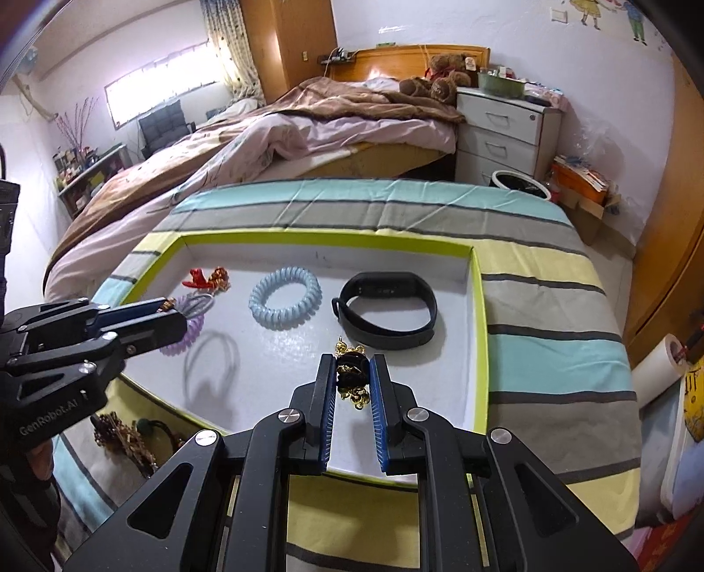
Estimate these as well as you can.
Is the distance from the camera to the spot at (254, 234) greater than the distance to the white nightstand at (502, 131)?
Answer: no
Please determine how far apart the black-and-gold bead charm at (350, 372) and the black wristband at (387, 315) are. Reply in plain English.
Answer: Best guess: 7.0 centimeters.
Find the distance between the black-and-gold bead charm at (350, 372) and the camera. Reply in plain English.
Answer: It's 11.9 centimeters away.
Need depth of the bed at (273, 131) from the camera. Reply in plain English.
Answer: 64.6 centimeters.
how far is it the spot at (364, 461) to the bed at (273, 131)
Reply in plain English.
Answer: Approximately 79.3 centimeters.
